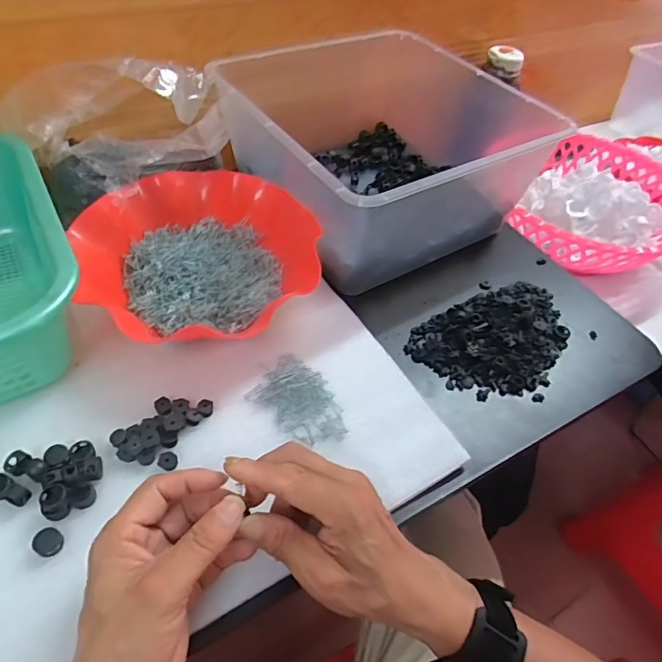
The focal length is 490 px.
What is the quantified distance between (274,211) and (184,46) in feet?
0.723

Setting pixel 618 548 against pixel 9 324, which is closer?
pixel 9 324

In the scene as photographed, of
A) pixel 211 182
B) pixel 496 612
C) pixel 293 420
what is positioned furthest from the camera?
pixel 211 182

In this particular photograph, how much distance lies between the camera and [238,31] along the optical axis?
0.556 m

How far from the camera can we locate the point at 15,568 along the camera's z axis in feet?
1.052

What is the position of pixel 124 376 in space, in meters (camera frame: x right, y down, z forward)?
(-0.177, 0.039, 0.418)

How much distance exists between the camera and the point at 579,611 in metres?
1.119

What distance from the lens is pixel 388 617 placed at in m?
0.294

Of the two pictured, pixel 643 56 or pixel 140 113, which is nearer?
pixel 140 113

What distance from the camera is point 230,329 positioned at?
44.5cm

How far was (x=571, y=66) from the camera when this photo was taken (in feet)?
3.222

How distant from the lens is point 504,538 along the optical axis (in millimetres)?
1254

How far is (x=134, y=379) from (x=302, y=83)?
1.454 feet

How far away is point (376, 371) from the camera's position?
0.439m

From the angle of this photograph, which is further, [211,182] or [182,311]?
[211,182]

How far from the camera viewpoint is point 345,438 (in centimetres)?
39.8

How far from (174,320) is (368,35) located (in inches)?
18.02

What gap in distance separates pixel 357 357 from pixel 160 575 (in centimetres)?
24.6

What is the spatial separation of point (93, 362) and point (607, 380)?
1.539ft

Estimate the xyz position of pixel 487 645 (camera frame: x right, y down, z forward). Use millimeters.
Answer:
(97, 195, 301)

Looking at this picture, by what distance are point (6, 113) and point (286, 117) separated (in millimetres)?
339

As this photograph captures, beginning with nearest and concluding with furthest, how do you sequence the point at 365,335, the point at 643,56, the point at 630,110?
the point at 365,335 → the point at 643,56 → the point at 630,110

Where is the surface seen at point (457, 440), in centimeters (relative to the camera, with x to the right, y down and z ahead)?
(10.6, 9.1, 40.5)
